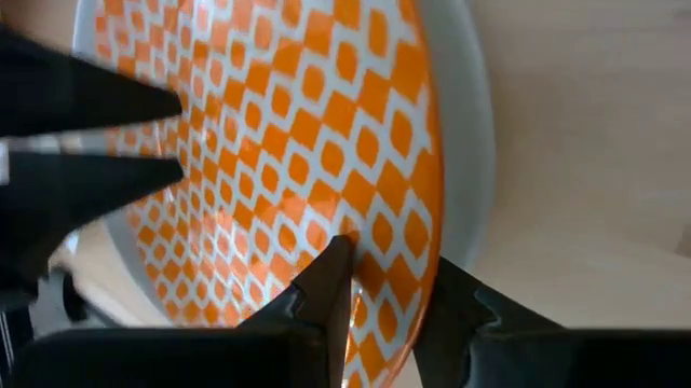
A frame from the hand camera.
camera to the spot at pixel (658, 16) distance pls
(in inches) Seen from the camera, the spot at pixel (658, 16) lies at a depth of 4 inches.
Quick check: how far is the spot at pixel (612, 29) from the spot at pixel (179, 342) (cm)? The distance of the spot at pixel (612, 29) from the spot at pixel (179, 342) is about 13 centimetres.
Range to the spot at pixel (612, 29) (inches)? In camera coordinates, the spot at pixel (612, 29) has a depth of 4 inches.
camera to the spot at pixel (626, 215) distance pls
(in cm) Relative to the camera, the spot at pixel (626, 215) sits at a depth of 11 centimetres.
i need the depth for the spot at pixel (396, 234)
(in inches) The distance from the camera to the spot at pixel (396, 234) is 4 inches.
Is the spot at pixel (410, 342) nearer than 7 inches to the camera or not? yes
